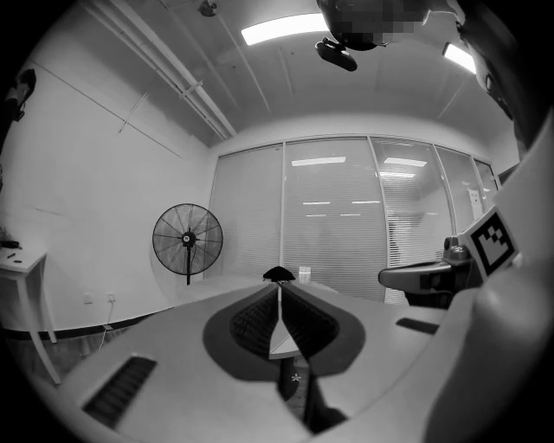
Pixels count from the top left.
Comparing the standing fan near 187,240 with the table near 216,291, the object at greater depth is the standing fan.
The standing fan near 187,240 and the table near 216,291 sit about 0.80 meters from each other.
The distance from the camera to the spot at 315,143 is 1.41 meters.
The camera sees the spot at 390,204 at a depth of 1.07 meters.
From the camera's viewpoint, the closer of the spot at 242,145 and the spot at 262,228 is the spot at 262,228.
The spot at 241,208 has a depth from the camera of 1.53 meters.
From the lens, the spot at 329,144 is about 1.36 meters away.
